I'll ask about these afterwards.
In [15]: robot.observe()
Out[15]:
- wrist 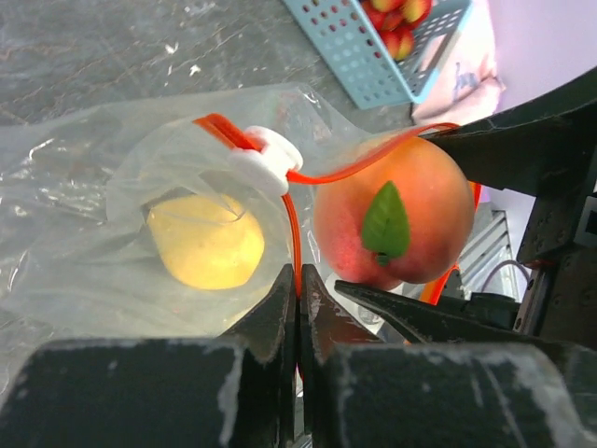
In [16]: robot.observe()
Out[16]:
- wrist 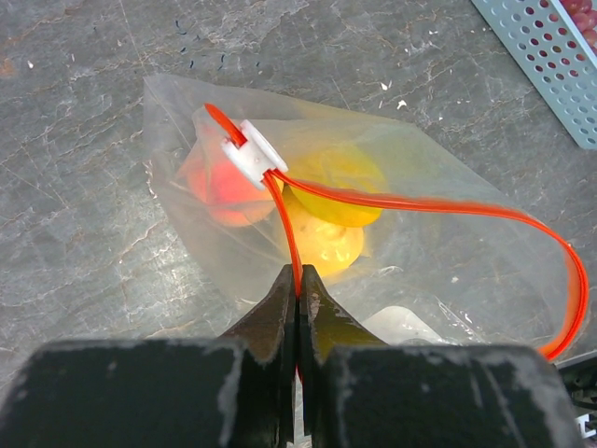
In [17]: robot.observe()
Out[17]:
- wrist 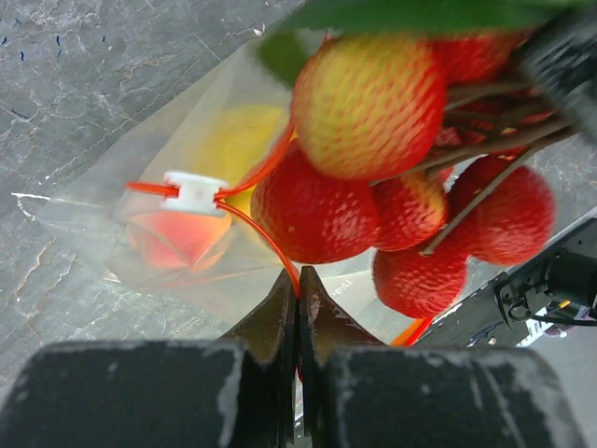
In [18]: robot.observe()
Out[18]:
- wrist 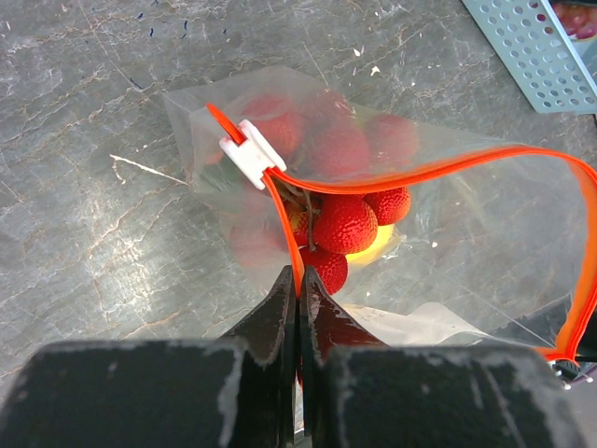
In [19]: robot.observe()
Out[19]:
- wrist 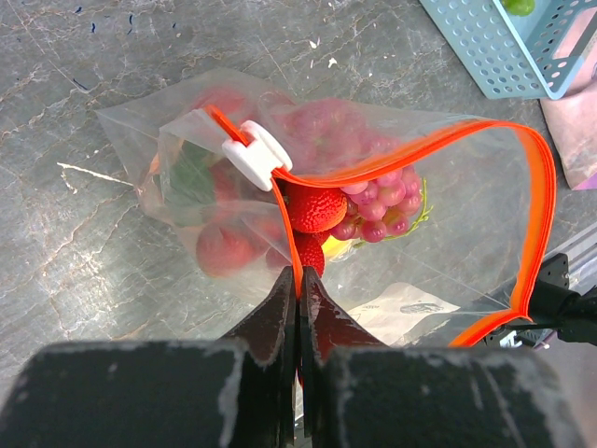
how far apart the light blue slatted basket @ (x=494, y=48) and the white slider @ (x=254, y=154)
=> Roughly 35.7 centimeters
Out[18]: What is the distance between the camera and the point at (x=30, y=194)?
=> Roughly 28.1 centimeters
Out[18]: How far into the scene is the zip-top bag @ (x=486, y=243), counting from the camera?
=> Roughly 45.4 centimeters
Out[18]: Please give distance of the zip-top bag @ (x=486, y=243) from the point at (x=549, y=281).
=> Roughly 13.5 centimeters
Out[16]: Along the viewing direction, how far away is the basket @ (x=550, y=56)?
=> Roughly 33.8 centimeters
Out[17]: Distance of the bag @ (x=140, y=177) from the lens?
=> Roughly 30.9 centimeters
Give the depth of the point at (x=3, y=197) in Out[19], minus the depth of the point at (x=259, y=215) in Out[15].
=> -10.3 centimeters
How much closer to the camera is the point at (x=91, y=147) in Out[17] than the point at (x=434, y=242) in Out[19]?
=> 16.3 centimeters
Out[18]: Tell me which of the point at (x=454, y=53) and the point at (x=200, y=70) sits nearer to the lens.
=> The point at (x=200, y=70)
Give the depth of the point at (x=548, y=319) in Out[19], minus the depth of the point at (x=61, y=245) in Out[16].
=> 17.9 centimeters
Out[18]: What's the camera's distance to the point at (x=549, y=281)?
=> Roughly 50.1 centimeters
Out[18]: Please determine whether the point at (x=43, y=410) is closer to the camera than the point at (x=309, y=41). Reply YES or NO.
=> YES
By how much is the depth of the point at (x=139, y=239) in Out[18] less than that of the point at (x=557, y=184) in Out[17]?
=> 16.5 centimeters
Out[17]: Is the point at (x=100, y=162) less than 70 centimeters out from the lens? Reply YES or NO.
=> YES
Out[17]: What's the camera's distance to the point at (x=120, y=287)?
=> Roughly 31.9 centimeters
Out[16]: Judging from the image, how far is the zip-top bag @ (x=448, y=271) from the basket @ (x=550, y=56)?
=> Roughly 23.2 centimeters
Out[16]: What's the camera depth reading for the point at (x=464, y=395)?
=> Roughly 3.0 centimeters
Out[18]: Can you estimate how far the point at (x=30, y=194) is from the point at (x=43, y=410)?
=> Roughly 31.9 centimeters
